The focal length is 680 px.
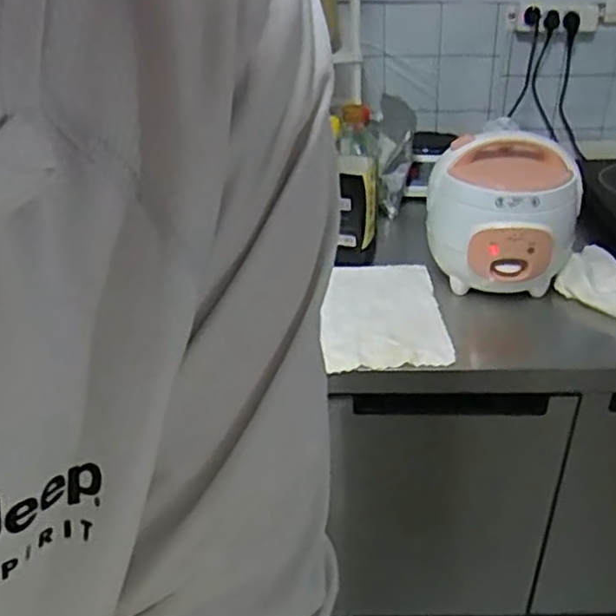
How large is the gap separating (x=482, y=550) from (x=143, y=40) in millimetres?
1244

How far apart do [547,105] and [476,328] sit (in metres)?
0.700

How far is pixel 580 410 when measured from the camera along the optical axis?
1.037 m

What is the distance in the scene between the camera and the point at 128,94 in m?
0.185

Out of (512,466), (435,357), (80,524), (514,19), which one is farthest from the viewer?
(514,19)

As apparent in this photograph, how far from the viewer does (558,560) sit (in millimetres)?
1153

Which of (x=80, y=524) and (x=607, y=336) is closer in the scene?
(x=80, y=524)

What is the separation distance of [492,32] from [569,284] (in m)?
0.715

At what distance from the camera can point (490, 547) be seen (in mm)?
1234

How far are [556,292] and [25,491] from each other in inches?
40.63

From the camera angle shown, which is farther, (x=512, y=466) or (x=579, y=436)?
(x=512, y=466)

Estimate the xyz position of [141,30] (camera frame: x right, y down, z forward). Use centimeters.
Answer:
(-4.2, -7.1, 18.2)

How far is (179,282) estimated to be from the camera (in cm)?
18.9

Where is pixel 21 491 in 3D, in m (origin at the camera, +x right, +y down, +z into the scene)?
(-0.079, 0.051, 0.195)

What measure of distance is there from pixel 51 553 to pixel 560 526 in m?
1.097

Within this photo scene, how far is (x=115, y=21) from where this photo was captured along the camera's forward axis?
0.181 metres

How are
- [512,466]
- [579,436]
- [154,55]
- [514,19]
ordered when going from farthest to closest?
[514,19] → [512,466] → [579,436] → [154,55]

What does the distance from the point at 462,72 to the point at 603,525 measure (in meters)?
1.006

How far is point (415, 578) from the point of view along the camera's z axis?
4.366ft

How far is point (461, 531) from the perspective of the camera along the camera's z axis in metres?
1.278

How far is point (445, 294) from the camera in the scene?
1163 mm

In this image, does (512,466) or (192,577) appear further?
(512,466)

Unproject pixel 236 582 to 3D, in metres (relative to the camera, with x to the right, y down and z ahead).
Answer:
(-0.026, 0.101, 0.250)
